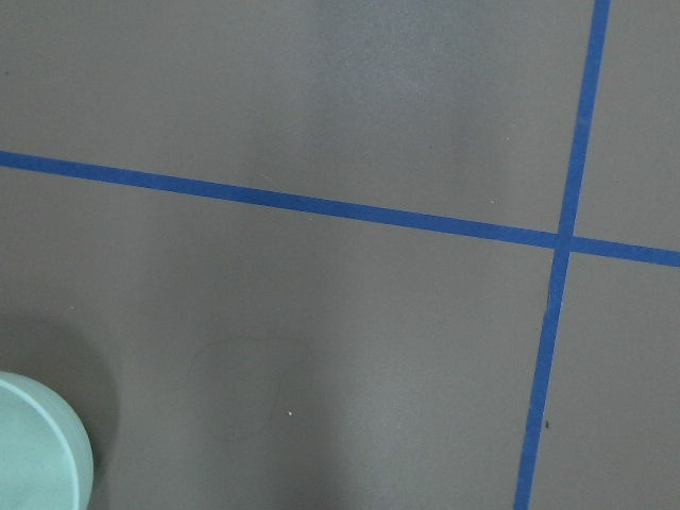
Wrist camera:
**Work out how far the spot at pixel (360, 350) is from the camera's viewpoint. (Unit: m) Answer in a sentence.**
The camera sees the spot at pixel (360, 350) at a depth of 0.324 m.

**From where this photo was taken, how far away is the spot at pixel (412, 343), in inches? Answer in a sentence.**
In this image, the depth of the spot at pixel (412, 343) is roughly 12.7 in.

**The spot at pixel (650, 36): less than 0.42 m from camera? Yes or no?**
yes

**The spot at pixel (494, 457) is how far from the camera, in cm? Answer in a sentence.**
From where the picture was taken, the spot at pixel (494, 457) is about 32.3 cm away.

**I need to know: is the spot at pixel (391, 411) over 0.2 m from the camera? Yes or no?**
yes

